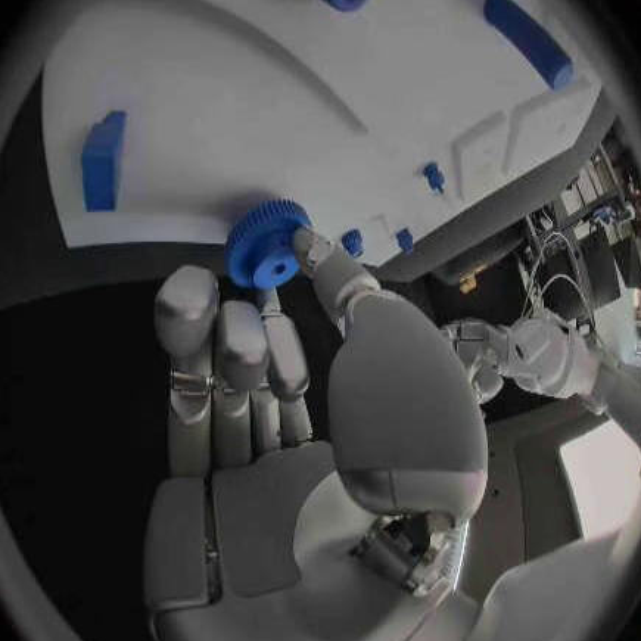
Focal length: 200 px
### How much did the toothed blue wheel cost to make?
Can't tell from a photo.

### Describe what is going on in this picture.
A grey robotic hand is holding a blue gear near the edge of a white surface. Several other blue parts of different shapes are spread out on the surface. Another white and grey robot hand and some cables and equipment can be seen on the right.

### Say which is more distant from the camera: the gear located at 267,242 or the point at 258,162.
The gear located at 267,242.

### I want to know how far the point at 372,258 is from the camera.
Approximately 30.2 centimeters.

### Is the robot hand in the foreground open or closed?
It is partly closed, with its thumb and a finger pinching an object.

